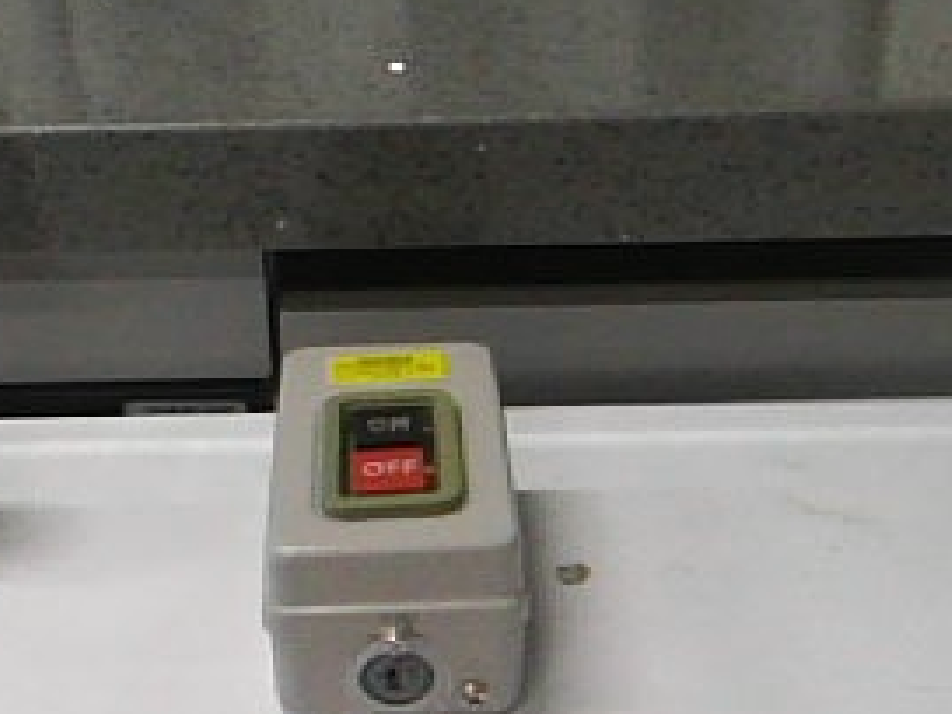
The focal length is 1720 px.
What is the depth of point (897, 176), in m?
0.48
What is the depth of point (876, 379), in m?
0.53
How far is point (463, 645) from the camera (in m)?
0.39
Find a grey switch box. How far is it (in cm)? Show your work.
Location: (397, 554)
Edges: (268, 535), (520, 528)
Size in the image = √((520 − 268)² + (535 − 528)²) = 252 px
Physical size ≈ 5.6 cm
Depth = focal length × physical size ÷ size in the image = 1720 × 5.6 ÷ 252 = 38.2 cm
